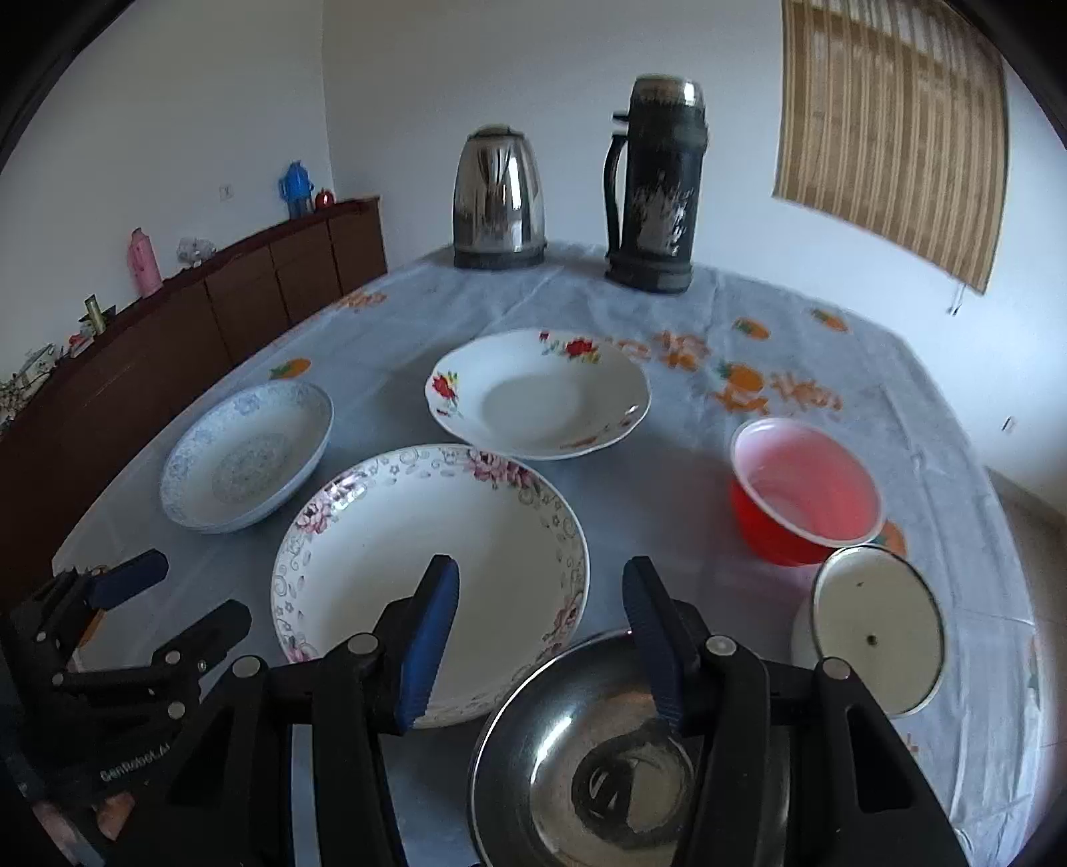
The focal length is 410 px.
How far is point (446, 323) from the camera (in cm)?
46.4
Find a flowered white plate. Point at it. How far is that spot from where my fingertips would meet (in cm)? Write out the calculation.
Where the fingertips would meet: at (541, 572), depth ≈ 12.9 cm
Flowered white plate: at (535, 395), depth ≈ 34.9 cm
Ahead = object depth - fingertip depth = 34.9 - 12.9 = 22.0 cm
Right of the fingertips ≈ -0.4 cm
Down from the fingertips ≈ -9.1 cm
Total distance = √(ahead² + right² + down²) = √(22.0² + (-0.4)² + (-9.1)²) = 23.8 cm
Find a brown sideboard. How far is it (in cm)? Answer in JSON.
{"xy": [213, 320], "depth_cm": 137.9}
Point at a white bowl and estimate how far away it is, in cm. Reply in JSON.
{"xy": [253, 447], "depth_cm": 29.8}
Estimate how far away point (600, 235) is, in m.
1.709
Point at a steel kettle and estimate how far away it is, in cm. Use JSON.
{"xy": [498, 209], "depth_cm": 55.7}
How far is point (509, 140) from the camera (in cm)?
48.3
